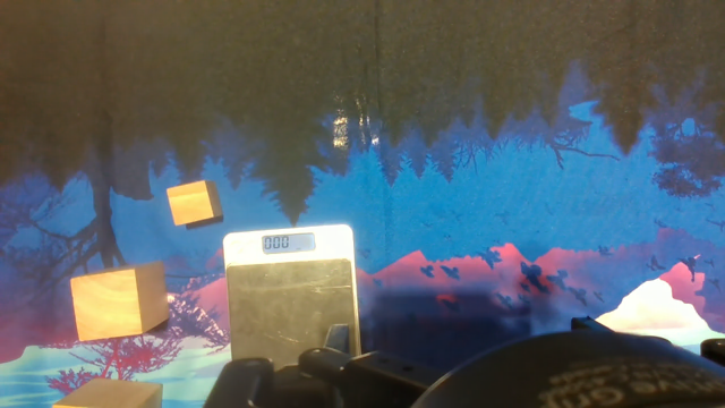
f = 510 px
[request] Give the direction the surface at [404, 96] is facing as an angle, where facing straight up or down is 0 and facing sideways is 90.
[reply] 0 degrees.
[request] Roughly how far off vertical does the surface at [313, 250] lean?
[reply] 81 degrees.
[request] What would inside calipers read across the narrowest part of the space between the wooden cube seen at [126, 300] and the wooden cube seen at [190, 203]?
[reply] 4 cm.
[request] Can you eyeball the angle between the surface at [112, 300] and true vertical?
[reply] 88 degrees.
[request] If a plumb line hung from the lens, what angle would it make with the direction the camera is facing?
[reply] 1 degree.
